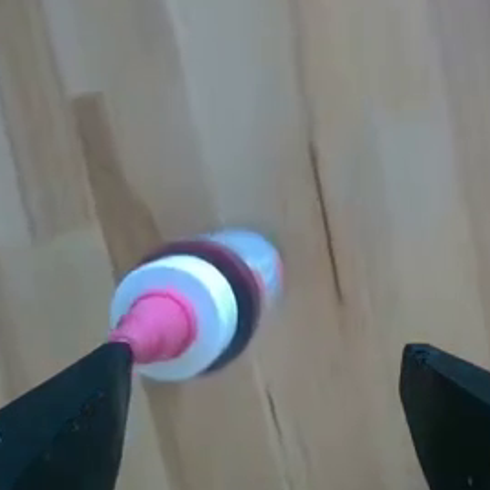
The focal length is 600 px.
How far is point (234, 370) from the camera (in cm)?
22.6
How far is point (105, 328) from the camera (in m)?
0.225
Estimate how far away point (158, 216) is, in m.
0.217
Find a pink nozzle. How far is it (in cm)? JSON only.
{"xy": [158, 324], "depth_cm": 11.8}
